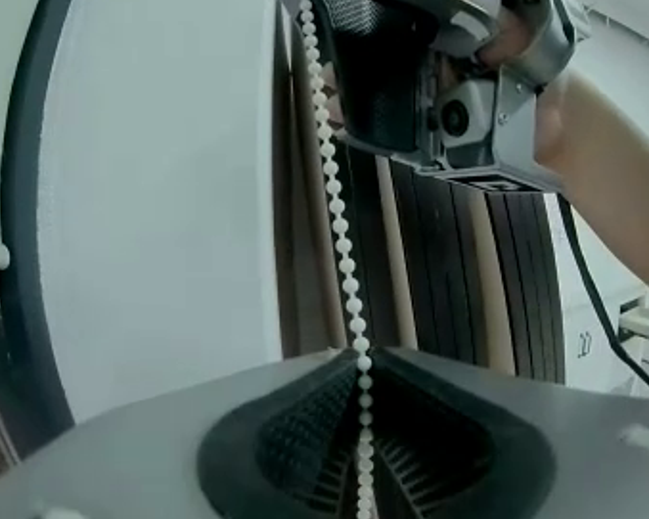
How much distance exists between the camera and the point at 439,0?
0.088 meters

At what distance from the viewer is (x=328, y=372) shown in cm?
9.2

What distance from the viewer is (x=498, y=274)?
43.4 cm

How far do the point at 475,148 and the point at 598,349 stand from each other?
5.178 ft

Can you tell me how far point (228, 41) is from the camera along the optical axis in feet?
0.735

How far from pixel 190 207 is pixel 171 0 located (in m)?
0.220

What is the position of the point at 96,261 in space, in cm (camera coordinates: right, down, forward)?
(-21.7, 0.8, 24.4)

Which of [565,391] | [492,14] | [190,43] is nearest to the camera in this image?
[565,391]

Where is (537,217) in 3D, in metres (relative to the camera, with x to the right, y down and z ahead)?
(0.370, -0.063, 0.423)

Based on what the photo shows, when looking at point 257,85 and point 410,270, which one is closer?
point 257,85

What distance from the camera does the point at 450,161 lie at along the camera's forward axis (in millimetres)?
142

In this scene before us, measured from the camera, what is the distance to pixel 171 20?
213mm

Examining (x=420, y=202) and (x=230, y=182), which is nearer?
(x=230, y=182)

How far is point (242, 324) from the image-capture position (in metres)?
0.268

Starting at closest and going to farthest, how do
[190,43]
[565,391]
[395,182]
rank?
1. [565,391]
2. [190,43]
3. [395,182]

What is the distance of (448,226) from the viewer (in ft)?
1.363

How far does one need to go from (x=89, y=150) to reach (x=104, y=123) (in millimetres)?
30

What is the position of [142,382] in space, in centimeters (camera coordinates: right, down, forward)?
(-18.1, 12.6, 26.5)

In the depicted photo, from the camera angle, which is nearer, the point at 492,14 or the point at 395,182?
the point at 492,14

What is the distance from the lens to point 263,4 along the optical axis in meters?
0.222

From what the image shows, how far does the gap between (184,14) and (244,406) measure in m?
0.334

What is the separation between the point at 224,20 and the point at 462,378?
1.092ft

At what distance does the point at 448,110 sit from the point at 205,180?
0.207 meters
